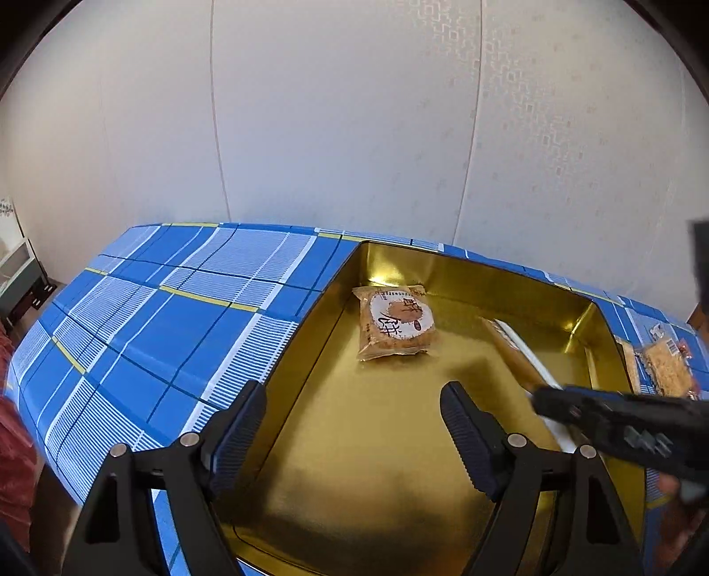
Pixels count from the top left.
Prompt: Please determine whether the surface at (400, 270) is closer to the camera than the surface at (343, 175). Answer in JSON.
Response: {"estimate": true}

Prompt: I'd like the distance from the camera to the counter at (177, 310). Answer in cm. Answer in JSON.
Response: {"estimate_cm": 26.3}

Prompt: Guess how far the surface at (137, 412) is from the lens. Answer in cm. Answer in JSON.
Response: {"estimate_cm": 16.8}

